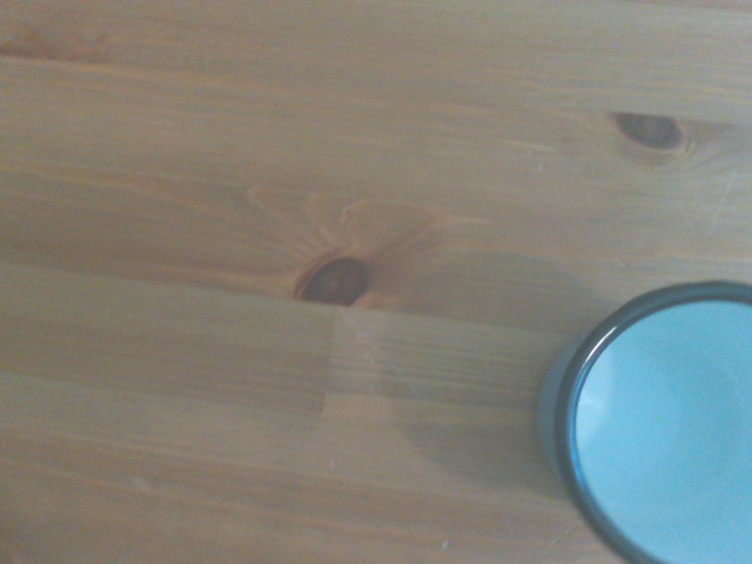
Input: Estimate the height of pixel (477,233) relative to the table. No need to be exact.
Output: 0 cm.
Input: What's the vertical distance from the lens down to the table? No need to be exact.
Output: 28 cm.
